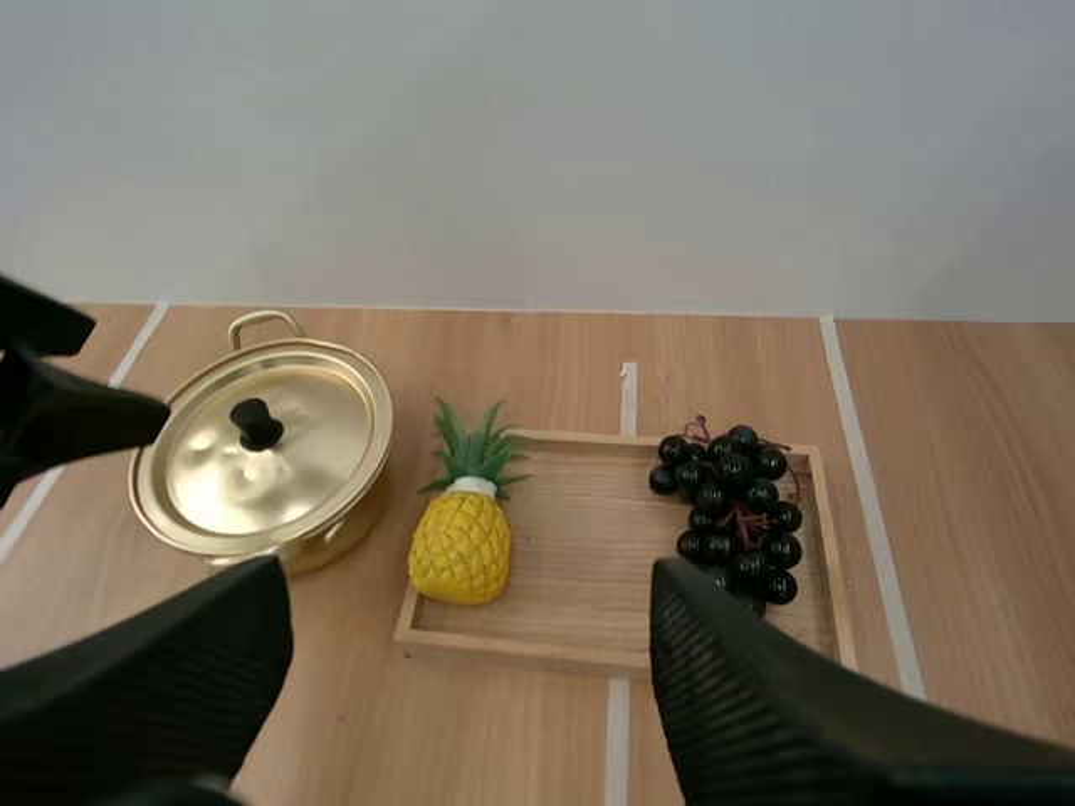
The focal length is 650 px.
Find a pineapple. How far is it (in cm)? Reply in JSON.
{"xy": [461, 546], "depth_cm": 37.1}
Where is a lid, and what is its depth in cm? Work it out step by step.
Position in the image: (274, 440)
Edges: (182, 547), (347, 350)
Span in the image = sqrt((347 - 182)^2 + (547 - 350)^2) = 257 px
Actual span ≈ 16.5 cm
Distance = focal length * actual span / span in the image = 650 * 16.5 / 257 = 41.7 cm
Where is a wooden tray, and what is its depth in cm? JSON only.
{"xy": [592, 529], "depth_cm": 43.4}
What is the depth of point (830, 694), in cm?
6.8
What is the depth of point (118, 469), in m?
0.508
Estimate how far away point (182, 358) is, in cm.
58.1
